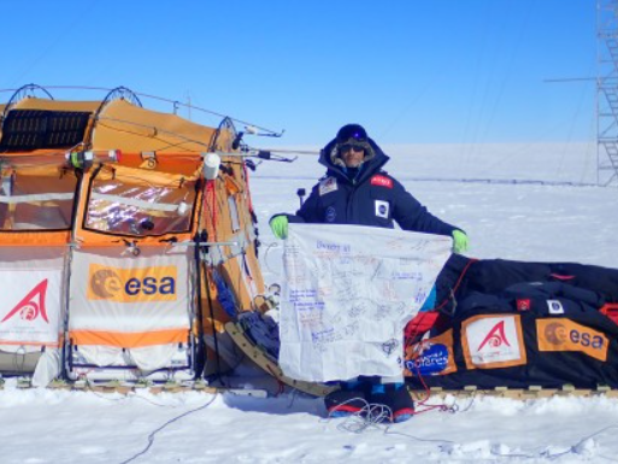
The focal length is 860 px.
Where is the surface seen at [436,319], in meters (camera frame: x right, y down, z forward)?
(0.99, 0.68, 6.74)

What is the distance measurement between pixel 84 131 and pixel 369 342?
3.04 meters

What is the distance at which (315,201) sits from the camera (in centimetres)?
674

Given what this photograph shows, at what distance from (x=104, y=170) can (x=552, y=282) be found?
395cm

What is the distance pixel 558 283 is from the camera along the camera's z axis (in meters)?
7.44

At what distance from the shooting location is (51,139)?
7167 millimetres

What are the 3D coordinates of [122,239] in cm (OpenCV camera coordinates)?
(-151, 6, 692)

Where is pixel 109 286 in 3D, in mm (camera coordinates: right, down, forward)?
(-1637, 444, 7019)

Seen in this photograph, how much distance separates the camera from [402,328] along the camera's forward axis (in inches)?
238

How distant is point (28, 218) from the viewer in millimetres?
7592

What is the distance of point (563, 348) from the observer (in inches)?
253

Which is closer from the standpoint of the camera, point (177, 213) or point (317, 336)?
point (317, 336)

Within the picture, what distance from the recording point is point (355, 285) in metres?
6.10

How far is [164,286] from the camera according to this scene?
701 centimetres

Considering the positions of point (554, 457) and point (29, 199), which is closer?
point (554, 457)

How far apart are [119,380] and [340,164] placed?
2.51m

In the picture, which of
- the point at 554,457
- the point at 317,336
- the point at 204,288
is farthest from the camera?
the point at 204,288

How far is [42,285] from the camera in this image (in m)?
7.07

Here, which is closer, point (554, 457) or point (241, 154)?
point (554, 457)

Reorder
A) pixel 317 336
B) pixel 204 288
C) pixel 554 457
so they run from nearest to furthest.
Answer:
1. pixel 554 457
2. pixel 317 336
3. pixel 204 288

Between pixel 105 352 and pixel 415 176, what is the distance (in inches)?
1148

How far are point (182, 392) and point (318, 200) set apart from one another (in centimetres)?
182

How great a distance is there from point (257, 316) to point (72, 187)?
6.42 ft
